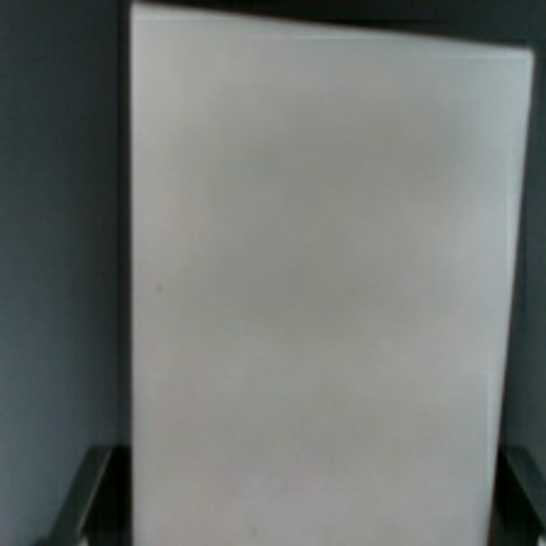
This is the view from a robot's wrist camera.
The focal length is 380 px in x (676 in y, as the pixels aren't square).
1. Tell me if point [88, 40] is beyond 4 cm from the camera. (yes/no)
Yes
2. How far apart, point to point, are point [23, 386] and point [45, 381], in cm? Just the number.
0.5
3. I'm wondering how far point [28, 464] is from point [57, 408]. [cm] Just the number.
1.2
4. depth from camera for point [32, 437]
[cm] Just the number.
9.8
5. Check whether the distance from the camera to point [28, 464] is below 5 cm. (yes/no)
No
6. Camera distance of point [57, 422], in cm? Just the number.
9.8
7. Is the camera more than 20 cm away from point [23, 386]? (yes/no)
No
